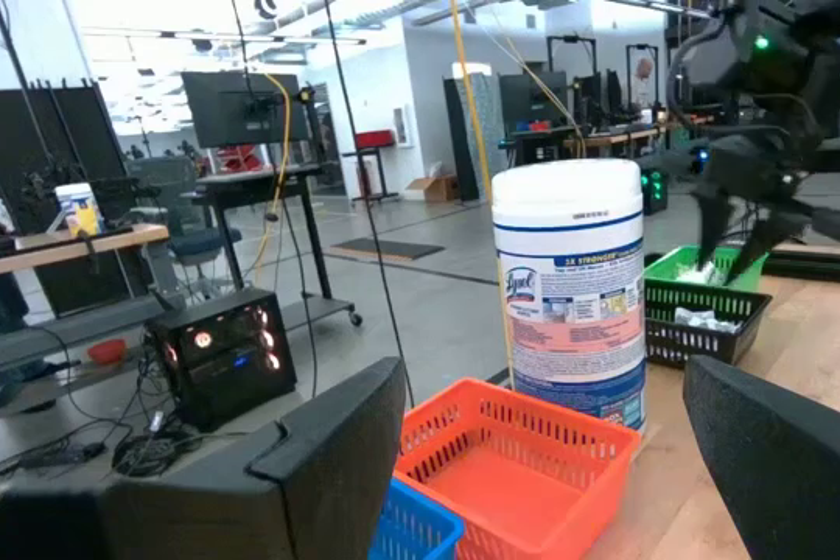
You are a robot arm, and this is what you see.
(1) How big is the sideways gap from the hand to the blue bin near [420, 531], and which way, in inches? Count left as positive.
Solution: 2.0
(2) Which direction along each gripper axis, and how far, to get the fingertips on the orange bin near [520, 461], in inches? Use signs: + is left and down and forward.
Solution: -0.3, 7.7, 8.4
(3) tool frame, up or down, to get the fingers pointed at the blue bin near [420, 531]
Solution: down
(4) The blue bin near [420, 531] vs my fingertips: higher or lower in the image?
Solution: lower
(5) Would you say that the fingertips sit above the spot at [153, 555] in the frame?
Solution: yes
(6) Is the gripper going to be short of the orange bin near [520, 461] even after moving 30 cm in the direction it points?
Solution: no
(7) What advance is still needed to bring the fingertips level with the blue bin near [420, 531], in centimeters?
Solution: 11.4
